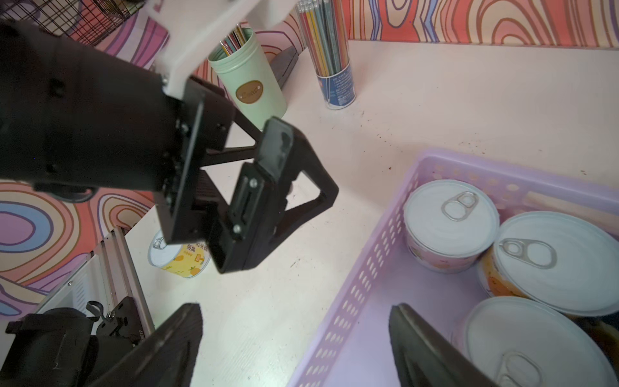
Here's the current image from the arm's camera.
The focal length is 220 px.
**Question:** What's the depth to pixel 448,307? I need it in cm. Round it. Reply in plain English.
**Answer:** That's 23 centimetres.

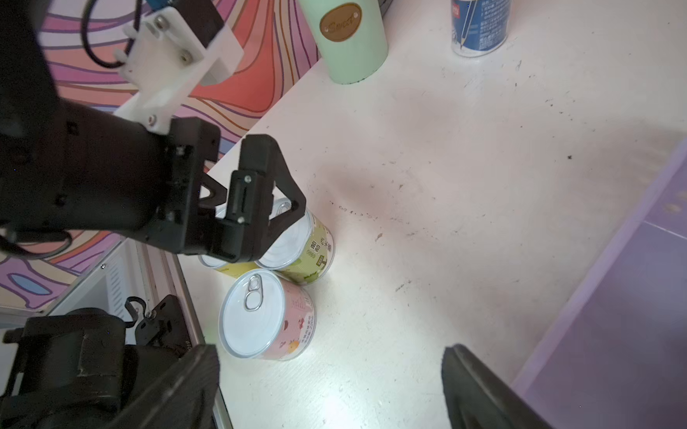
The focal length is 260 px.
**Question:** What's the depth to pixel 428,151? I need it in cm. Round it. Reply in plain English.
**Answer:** That's 32 centimetres.

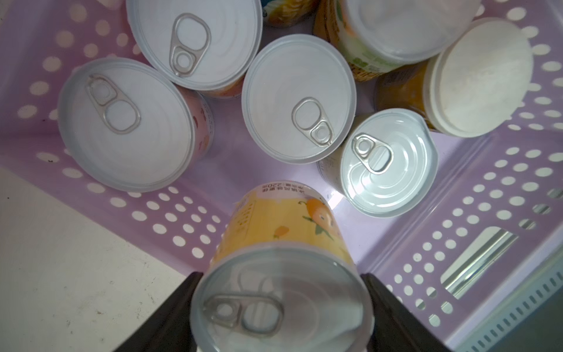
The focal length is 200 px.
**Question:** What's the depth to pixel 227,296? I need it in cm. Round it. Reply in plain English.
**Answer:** That's 8 centimetres.

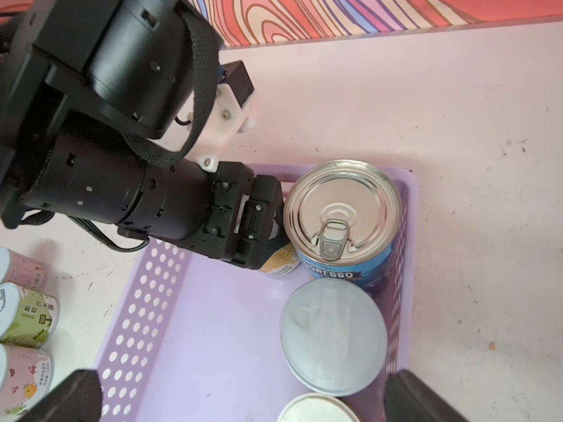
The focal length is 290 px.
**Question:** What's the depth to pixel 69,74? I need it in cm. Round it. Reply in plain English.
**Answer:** That's 12 centimetres.

